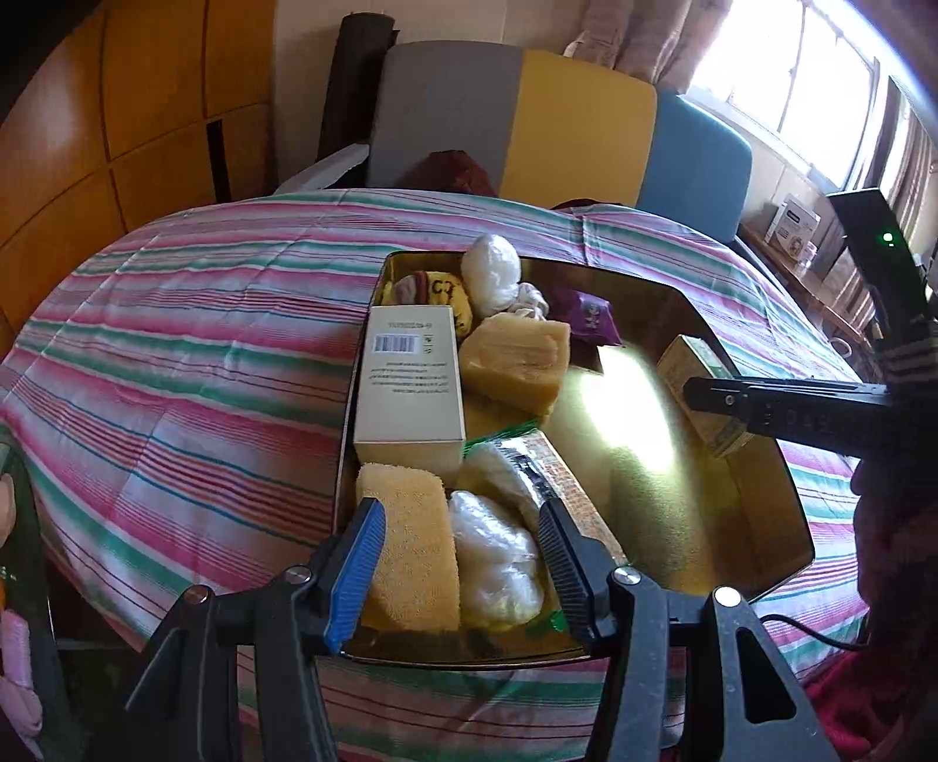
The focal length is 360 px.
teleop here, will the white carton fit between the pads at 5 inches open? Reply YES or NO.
YES
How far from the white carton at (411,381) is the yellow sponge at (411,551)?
approx. 3.3 inches
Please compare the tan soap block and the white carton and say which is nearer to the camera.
the white carton
